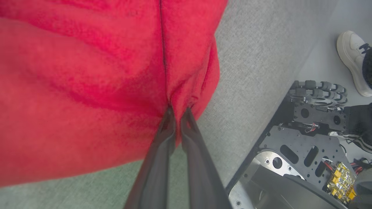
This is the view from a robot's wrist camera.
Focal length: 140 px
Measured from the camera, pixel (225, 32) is 130 millimeters away.
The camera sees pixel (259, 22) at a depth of 138 millimeters.
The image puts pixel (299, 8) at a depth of 151 millimeters.
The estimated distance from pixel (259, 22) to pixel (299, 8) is 61 millimeters.
